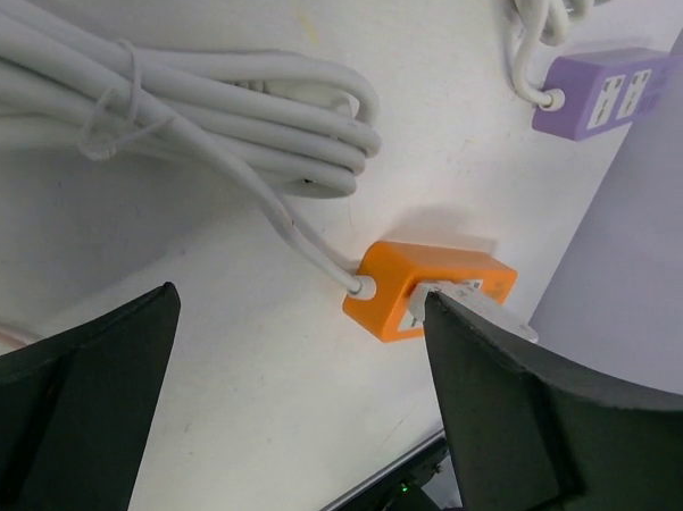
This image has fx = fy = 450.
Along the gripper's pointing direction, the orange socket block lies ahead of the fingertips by 62 mm.
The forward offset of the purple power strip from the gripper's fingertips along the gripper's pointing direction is 184 mm.
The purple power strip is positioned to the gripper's right.
